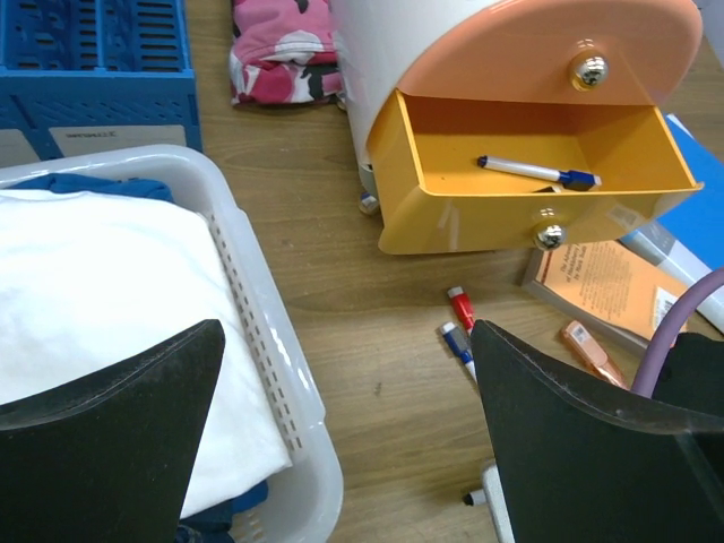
1. Looking at this photo, what's the depth of pixel (302, 517)?
Approximately 24.0 centimeters
2. I'd like the distance from the camera to pixel (447, 24).
Approximately 23.9 centimeters
3. Figure out whether pixel (568, 292) or pixel (508, 93) is nearer the camera.
Pixel (508, 93)
4. What's the distance to pixel (232, 139) from the camera position?
Approximately 42.8 centimeters
5. Is pixel (444, 247) or pixel (54, 246) the nearer one?
Pixel (54, 246)
